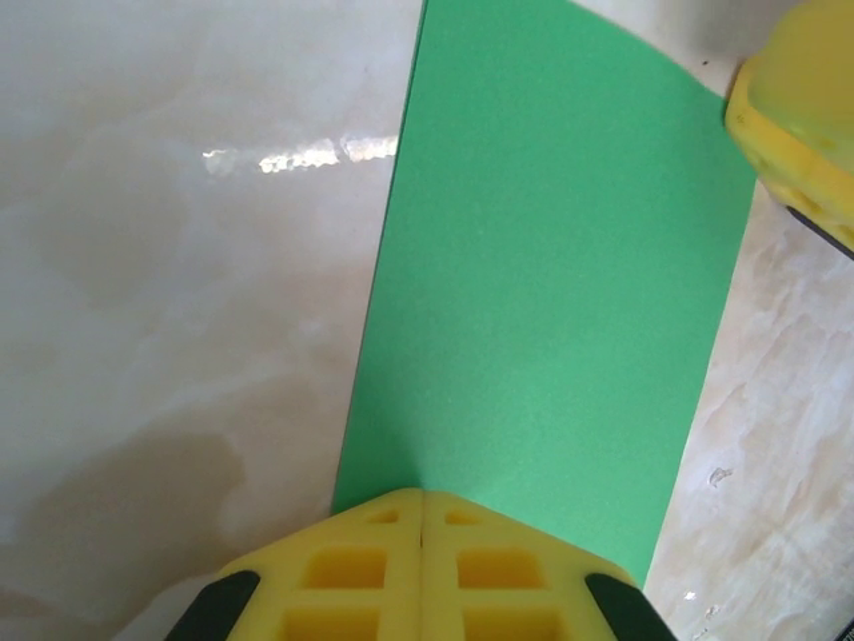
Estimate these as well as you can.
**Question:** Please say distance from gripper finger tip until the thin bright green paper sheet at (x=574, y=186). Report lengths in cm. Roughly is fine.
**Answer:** 6

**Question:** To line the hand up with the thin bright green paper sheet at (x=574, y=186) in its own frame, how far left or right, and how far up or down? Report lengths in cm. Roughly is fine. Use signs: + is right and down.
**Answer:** 3, -5

